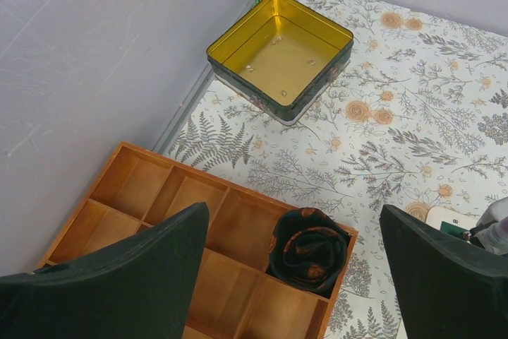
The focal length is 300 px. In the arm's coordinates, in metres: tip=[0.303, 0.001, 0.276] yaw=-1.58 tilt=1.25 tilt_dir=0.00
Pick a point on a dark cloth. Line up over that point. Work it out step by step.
Dark cloth: pixel (310, 239)
Spot straight below the gripper: (303, 258)
Offset right in the picture ≈ 0.008 m
Offset up in the picture ≈ 0.021 m
Picture right, in the arm's axes = (cos(yaw), sin(yaw)) = (cos(-1.58), sin(-1.58)) = (-0.009, -1.000)
Picture up, in the arm's axes = (-sin(yaw), cos(yaw)) = (1.000, -0.009)
Move = offset right * picture right + offset up * picture up = 0.008 * (-0.009, -1.000) + 0.021 * (1.000, -0.009) = (0.021, -0.008) m
New position = tip + move = (0.303, 0.001) + (0.021, -0.008) = (0.324, -0.007) m
Length of the move = sqrt(0.021^2 + (-0.008)^2) = 0.022 m
Lined up to begin with (within 0.02 m)? 0.022 >= 0.02, so no
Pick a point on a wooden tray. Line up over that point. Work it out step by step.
Wooden tray: pixel (247, 306)
Spot straight below the gripper: (303, 258)
Offset right in the picture ≈ -0.065 m
Offset up in the picture ≈ -0.053 m
Picture right, in the arm's axes = (cos(yaw), sin(yaw)) = (cos(-1.58), sin(-1.58)) = (-0.009, -1.000)
Picture up, in the arm's axes = (-sin(yaw), cos(yaw)) = (1.000, -0.009)
Move = offset right * picture right + offset up * picture up = -0.065 * (-0.009, -1.000) + (-0.053) * (1.000, -0.009) = (-0.052, 0.065) m
New position = tip + move = (0.303, 0.001) + (-0.052, 0.065) = (0.251, 0.066) m
Length of the move = sqrt((-0.052)^2 + 0.065^2) = 0.083 m
Lined up to begin with (within 0.02 m)? 0.083 >= 0.02, so no
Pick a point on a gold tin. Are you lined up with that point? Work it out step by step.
Gold tin: pixel (279, 56)
Spot straight below the gripper: (303, 258)
Offset right in the picture ≈ -0.042 m
Offset up in the picture ≈ 0.340 m
Picture right, in the arm's axes = (cos(yaw), sin(yaw)) = (cos(-1.58), sin(-1.58)) = (-0.009, -1.000)
Picture up, in the arm's axes = (-sin(yaw), cos(yaw)) = (1.000, -0.009)
Move = offset right * picture right + offset up * picture up = -0.042 * (-0.009, -1.000) + 0.340 * (1.000, -0.009) = (0.340, 0.039) m
New position = tip + move = (0.303, 0.001) + (0.340, 0.039) = (0.643, 0.040) m
Length of the move = sqrt(0.340^2 + 0.039^2) = 0.342 m
Lined up (within 0.02 m)? 0.342 >= 0.02, so no
